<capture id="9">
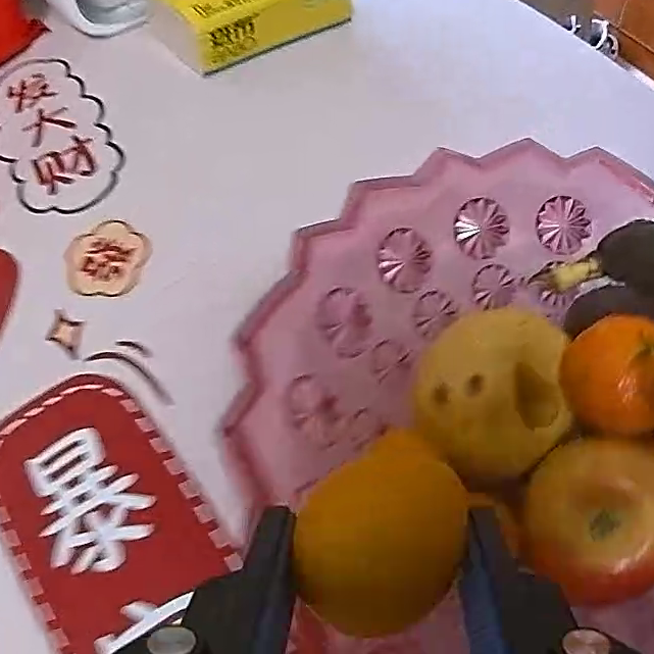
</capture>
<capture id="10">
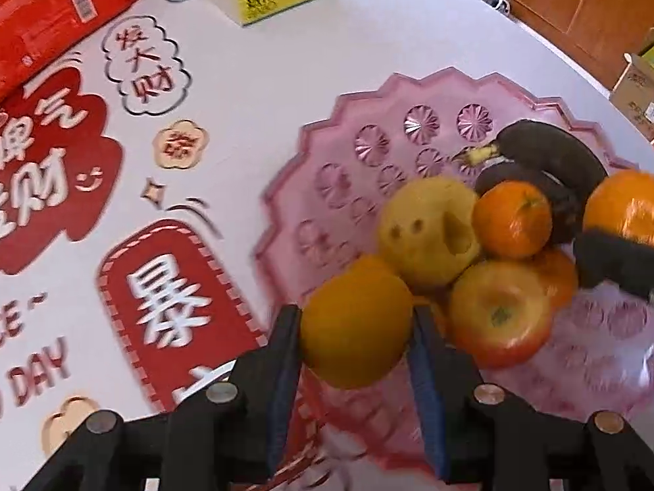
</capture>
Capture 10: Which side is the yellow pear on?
Right.
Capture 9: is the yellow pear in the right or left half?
Right.
